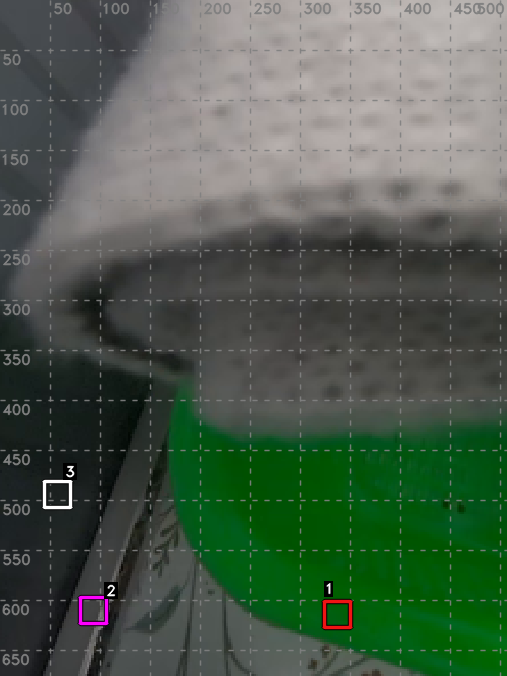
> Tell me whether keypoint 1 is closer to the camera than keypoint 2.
yes
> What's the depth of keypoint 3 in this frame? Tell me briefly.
I'd say 0.331m.
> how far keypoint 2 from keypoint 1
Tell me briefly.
I get 0.197m.
